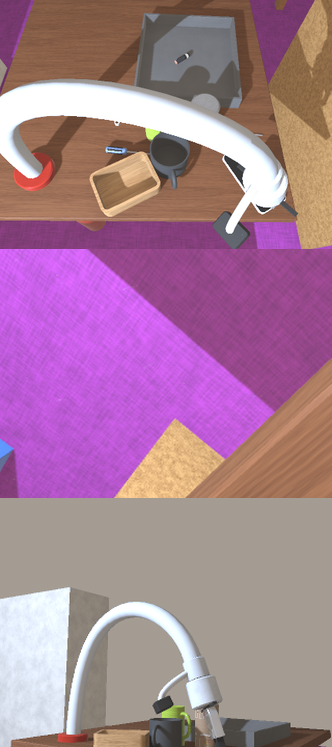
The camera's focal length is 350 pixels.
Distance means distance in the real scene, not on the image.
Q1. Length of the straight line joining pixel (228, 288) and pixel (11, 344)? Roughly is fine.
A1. Approx. 23 in

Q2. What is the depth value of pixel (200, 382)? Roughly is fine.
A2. Approx. 34 in

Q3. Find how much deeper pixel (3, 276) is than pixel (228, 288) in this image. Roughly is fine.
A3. Approx. 7 in

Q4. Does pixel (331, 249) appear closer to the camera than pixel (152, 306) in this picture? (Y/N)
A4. Y

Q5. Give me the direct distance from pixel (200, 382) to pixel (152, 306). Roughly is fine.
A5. Approx. 8 in

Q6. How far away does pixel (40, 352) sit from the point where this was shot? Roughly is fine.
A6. Approx. 39 in

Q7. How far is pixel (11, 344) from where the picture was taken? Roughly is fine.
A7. Approx. 40 in

